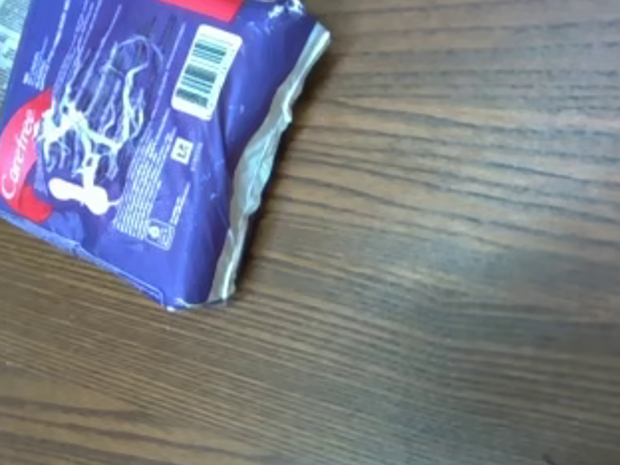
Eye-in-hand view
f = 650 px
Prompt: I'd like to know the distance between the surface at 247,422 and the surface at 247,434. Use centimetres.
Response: 0.6

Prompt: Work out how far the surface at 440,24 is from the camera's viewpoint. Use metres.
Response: 0.277

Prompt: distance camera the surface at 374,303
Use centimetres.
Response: 28.5

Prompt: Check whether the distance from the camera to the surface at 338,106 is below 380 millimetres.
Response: yes

